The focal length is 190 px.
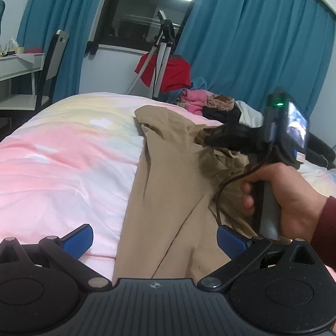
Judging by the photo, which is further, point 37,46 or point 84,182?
point 37,46

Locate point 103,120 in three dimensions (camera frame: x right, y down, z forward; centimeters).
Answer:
(-14.6, -11.1, 42.0)

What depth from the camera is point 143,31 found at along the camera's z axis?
1.451m

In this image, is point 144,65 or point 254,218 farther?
point 144,65

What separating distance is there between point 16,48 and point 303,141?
1.743 metres

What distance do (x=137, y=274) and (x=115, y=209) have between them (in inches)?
3.58

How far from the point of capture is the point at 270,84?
1574 mm

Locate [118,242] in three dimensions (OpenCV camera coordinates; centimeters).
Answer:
(-5.2, 7.8, 18.9)

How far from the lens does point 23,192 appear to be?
18.8cm

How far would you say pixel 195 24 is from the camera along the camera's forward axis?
1267mm

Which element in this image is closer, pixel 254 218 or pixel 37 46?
pixel 254 218

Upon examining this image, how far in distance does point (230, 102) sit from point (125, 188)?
4.086ft

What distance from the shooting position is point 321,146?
1440 millimetres

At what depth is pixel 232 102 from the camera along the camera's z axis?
128.6cm

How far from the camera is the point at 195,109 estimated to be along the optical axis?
135.6 centimetres

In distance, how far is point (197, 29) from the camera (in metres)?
1.293

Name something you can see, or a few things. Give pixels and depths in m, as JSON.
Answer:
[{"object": "tripod stand", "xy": [161, 51], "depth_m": 0.983}, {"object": "tan garment", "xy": [169, 181], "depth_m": 0.289}, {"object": "pink bed", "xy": [50, 165], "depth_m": 0.254}]

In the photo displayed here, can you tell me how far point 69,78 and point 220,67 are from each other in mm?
1286
